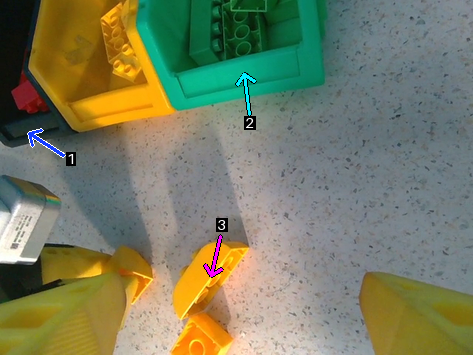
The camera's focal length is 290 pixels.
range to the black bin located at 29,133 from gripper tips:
13 inches.
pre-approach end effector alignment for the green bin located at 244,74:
Right: 0 inches / up: 2 inches.
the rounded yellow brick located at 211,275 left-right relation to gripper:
Left.
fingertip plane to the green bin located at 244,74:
6 inches.
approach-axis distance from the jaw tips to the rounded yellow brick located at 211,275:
3 inches.
